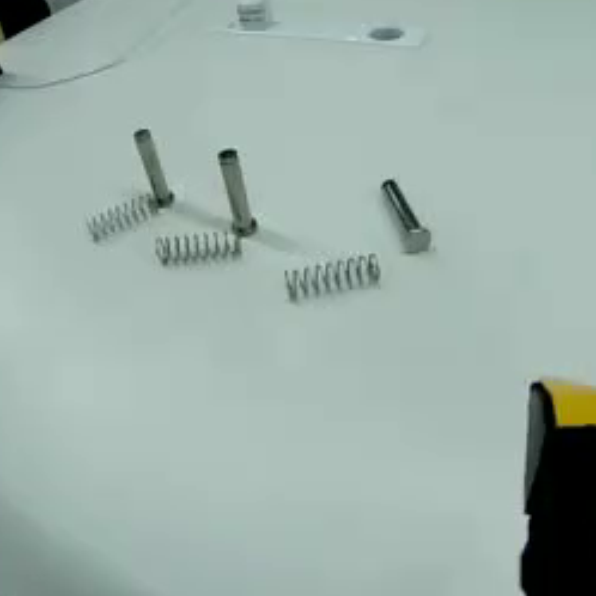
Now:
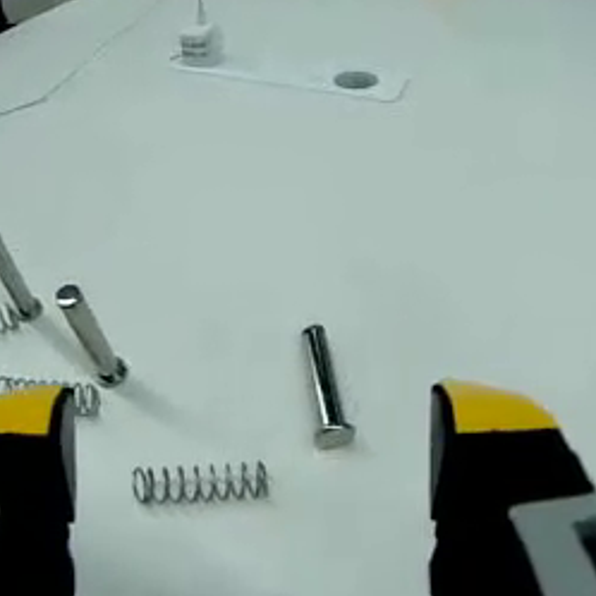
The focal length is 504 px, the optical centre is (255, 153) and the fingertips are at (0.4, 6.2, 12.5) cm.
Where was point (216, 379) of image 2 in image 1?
[324, 220]
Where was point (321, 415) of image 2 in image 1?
[405, 229]
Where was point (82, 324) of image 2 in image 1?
[233, 181]
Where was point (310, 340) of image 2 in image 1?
[387, 190]
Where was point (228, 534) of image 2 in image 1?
[354, 313]
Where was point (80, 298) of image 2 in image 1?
[235, 158]
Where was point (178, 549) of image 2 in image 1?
[322, 324]
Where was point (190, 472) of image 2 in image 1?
[325, 267]
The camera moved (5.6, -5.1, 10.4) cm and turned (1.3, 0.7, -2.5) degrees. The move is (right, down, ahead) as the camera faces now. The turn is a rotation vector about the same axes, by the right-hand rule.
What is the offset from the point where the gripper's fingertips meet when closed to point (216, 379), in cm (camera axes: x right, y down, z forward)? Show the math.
Match in image 1: (324, 220)
Lens distortion: too large to triangulate
Depth ≈ 21.3 cm
Right of the camera ≈ -1.8 cm
Down from the camera ≈ 10.3 cm
From the fingertips = (right, down, depth) - fingertips = (-1.8, 10.3, 21.3) - (0.4, 6.2, 12.5) = (-2.2, 4.1, 8.8) cm
If I closed now, would that point be between the fingertips? no
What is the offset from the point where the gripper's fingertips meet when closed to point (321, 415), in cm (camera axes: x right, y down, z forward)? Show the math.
Match in image 1: (405, 229)
Lens distortion: too large to triangulate
Depth ≈ 18.0 cm
Right of the camera ≈ 2.6 cm
Down from the camera ≈ 10.4 cm
From the fingertips = (right, down, depth) - fingertips = (2.6, 10.4, 18.0) - (0.4, 6.2, 12.5) = (2.2, 4.2, 5.5) cm
If I closed now, would that point be between the fingertips? no
